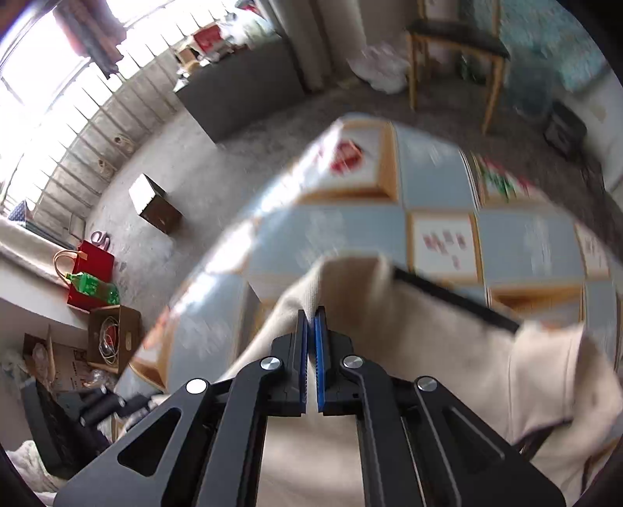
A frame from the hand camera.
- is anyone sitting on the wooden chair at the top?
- No, the chair is empty.
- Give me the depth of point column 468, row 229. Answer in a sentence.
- That's 18.1 centimeters.
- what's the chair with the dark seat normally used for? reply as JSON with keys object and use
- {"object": "chair", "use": "sitting on"}
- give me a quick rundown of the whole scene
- A black gripper is over a beige piece of fabric on a table with a patterned, tile-like cover. Behind it is a grey floor with a wooden chair, a red bag with a green bottle by it, and some cardboard boxes. Bright light comes through a barred opening at the upper left.
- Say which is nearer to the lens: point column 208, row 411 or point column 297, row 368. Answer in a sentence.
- Point column 208, row 411 sits closer.
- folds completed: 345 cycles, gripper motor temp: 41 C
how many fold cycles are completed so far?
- 345 cycles
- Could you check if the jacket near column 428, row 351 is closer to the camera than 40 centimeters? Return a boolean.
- true
